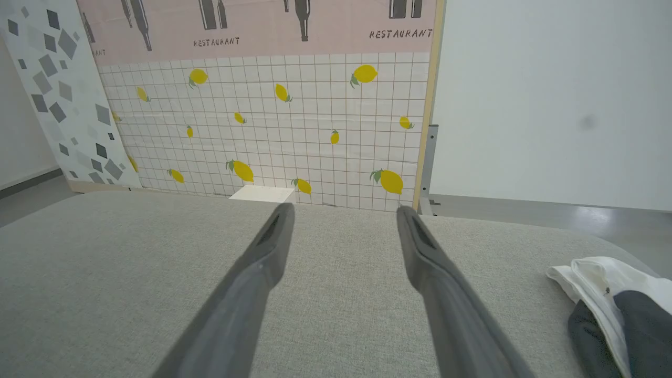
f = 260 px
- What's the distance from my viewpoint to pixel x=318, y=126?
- about 0.908 meters
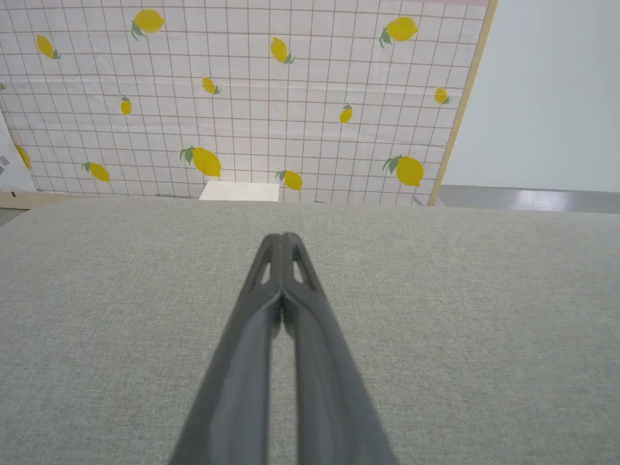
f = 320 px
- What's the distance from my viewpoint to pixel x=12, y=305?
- about 0.257 meters
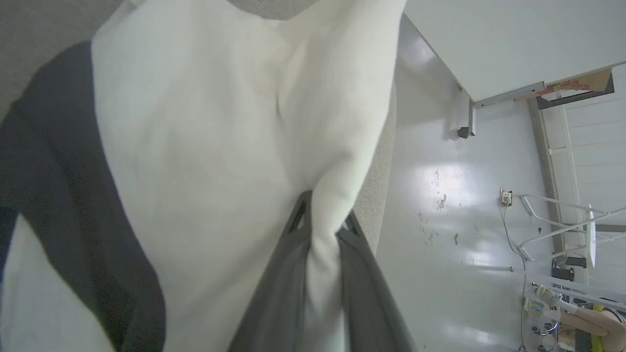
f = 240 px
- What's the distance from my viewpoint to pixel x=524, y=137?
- about 2.159 meters
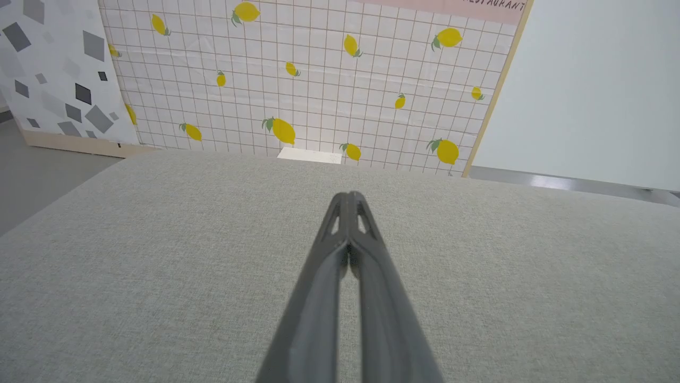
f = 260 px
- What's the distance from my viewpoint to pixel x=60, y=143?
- about 1.066 meters
